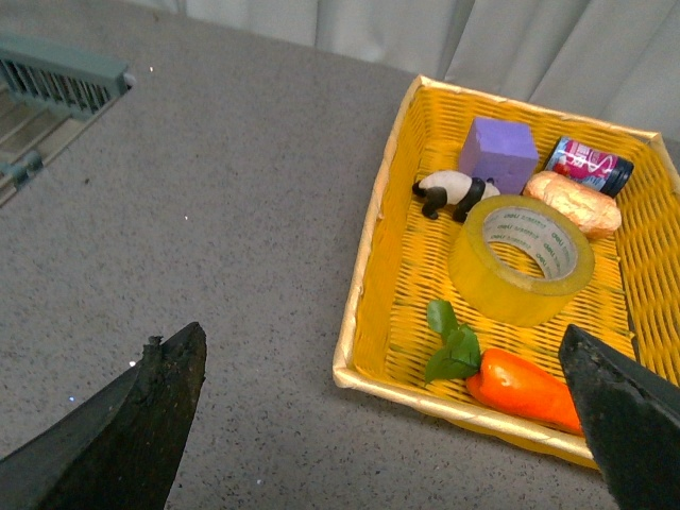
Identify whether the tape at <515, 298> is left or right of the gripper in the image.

Going by the photo, right.

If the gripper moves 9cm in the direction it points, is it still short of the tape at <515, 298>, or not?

Yes

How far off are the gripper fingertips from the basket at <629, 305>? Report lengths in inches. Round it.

15in in a straight line.

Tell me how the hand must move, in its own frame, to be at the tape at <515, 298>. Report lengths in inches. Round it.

In the end effector's frame, the offset from the fingertips to the tape at <515, 298> is 5in to the right, 5in down and 8in forward.

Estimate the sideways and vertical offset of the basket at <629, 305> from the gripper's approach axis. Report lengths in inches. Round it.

It's 10in to the right and 6in down in the gripper's frame.

